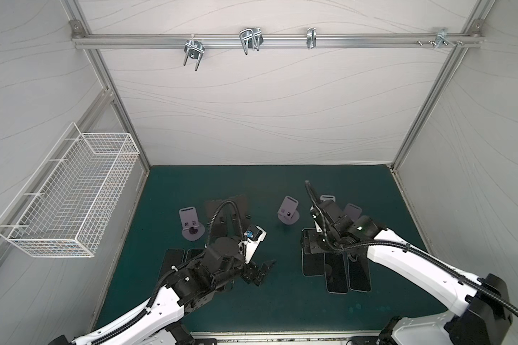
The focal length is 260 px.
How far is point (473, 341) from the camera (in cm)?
43.5
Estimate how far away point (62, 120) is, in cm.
75.0
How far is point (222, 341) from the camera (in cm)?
78.1
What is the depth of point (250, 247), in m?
0.646
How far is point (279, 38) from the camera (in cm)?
80.2
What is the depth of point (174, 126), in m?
1.104
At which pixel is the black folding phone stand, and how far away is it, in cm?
(214, 209), 95.7 cm
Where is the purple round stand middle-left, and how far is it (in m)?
(192, 227), 0.969 m
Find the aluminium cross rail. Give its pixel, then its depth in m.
(460, 40), 0.807 m
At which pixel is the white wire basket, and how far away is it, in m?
(68, 206), 0.698 m
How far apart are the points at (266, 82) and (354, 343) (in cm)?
89.4
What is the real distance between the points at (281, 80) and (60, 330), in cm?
102.2
